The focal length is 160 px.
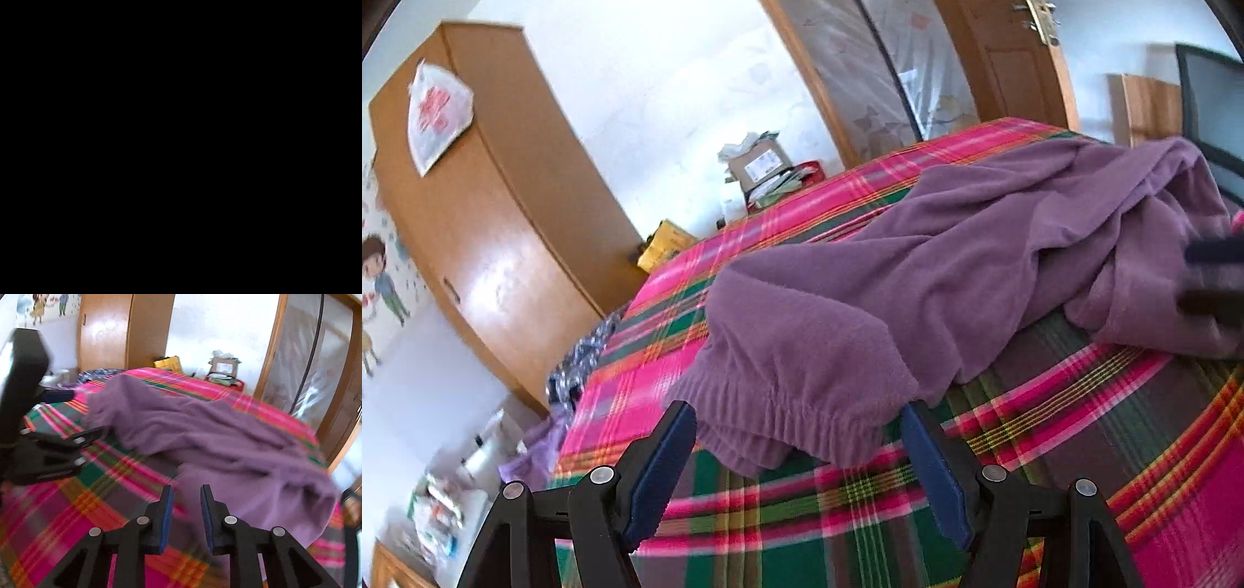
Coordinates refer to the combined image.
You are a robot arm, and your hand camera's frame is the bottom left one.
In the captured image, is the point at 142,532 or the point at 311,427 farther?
the point at 311,427

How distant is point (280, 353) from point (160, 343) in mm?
1181

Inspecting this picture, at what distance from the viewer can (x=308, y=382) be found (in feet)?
3.797

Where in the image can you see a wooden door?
[355, 411]

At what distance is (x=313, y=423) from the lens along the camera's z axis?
1312 millimetres

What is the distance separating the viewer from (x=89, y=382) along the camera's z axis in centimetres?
48.4

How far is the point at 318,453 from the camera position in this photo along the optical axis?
31.3cm

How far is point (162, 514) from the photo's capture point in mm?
78

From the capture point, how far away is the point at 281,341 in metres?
1.099

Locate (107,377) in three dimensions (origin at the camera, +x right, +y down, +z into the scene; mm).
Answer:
(-278, -242, 523)

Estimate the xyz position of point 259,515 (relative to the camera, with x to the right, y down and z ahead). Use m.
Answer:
(0.072, 0.069, 0.123)

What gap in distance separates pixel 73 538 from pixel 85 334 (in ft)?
4.484

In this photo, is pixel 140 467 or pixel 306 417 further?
pixel 306 417

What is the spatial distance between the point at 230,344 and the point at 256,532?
1.464m

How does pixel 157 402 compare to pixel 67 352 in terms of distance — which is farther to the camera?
pixel 67 352

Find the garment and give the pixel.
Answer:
(215, 431)

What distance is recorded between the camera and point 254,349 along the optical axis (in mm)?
1085

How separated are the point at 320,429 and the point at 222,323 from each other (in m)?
1.456

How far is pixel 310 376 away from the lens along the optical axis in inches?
44.00
